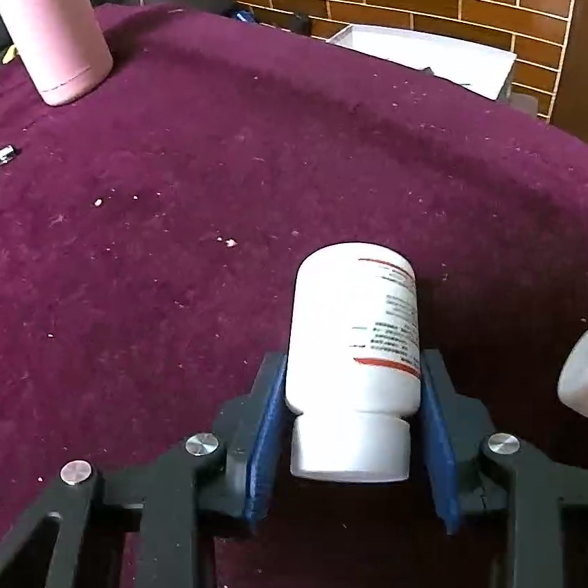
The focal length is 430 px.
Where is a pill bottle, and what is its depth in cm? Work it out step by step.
Position in the image: (354, 336)
Edges: (287, 359), (420, 366)
Size in the image = √((420 − 287)² + (366 − 359)²) = 133 px
Actual size ≈ 3.3 cm
Depth = focal length × actual size / size in the image = 430 × 3.3 / 133 = 10.7 cm
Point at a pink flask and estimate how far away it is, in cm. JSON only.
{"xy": [48, 10], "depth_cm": 20.3}
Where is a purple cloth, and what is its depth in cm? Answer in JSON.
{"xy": [275, 148], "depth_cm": 19.2}
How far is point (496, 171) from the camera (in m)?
0.17
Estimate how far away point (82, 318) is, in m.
0.15
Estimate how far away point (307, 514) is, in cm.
10.3
